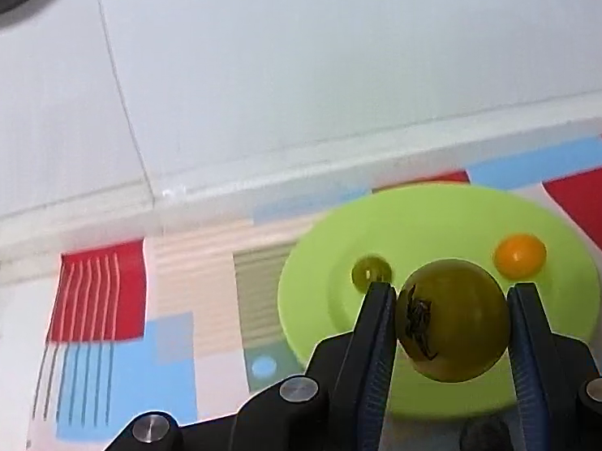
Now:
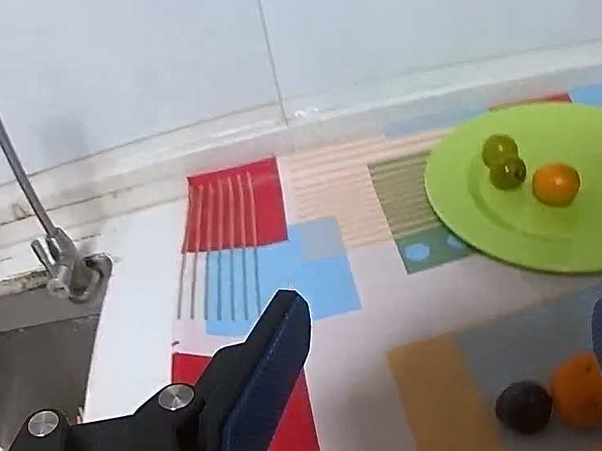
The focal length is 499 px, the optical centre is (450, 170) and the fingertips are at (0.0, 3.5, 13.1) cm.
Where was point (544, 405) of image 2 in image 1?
out of view
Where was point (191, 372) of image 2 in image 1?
out of view
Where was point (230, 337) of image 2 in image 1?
[77, 443]
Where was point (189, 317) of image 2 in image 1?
[42, 417]
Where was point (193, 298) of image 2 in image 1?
[48, 396]
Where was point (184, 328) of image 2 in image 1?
[37, 428]
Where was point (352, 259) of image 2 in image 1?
[198, 368]
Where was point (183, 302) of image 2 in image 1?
[39, 400]
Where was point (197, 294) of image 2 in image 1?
[53, 391]
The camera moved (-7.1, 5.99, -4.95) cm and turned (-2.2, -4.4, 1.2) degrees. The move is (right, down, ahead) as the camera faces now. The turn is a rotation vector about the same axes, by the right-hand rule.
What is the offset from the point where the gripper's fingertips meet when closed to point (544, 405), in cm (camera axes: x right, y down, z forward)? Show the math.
In image 1: out of view, so can't triangulate
Depth by eye ≈ 22.3 cm
Right of the camera ≈ 4.6 cm
Down from the camera ≈ 11.5 cm
From the fingertips = (right, down, depth) − fingertips = (4.6, 11.5, 22.3) − (0.0, 3.5, 13.1) = (4.6, 8.0, 9.2) cm
Between the fingers? no
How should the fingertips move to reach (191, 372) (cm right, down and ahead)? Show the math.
In image 1: out of view, so can't triangulate
Depth by eye ≈ 25.1 cm
Right of the camera ≈ -15.5 cm
Down from the camera ≈ 12.1 cm
From the fingertips = (right, down, depth) − fingertips = (-15.5, 12.1, 25.1) − (0.0, 3.5, 13.1) = (-15.5, 8.6, 12.0) cm
Between the fingers? no
